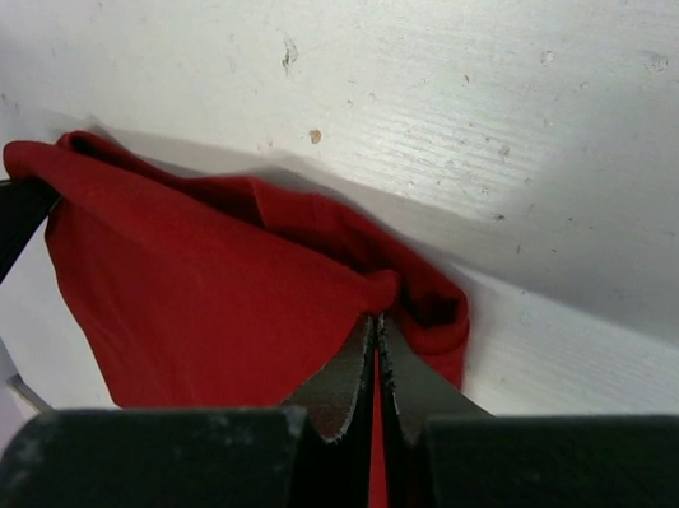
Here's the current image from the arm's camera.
Query: Do we move right or left to line up with the red cloth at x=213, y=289?
Result: left
Query: Along the gripper's pointing direction, would the red cloth lie beyond a 3 inches advance? Reply YES or NO.
Result: NO
